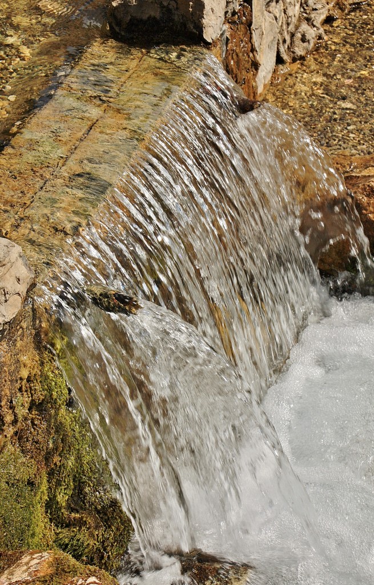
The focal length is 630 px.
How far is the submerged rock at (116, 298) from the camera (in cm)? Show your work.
Edge pixels: (84, 290), (140, 308)
Actual size ≈ 25.8 cm
Size in pixels = √((140 - 84)² + (308 - 290)²) = 59 px
Distance = focal length · actual size / size in pixels = 630 · 25.8 / 59 = 275.5 cm
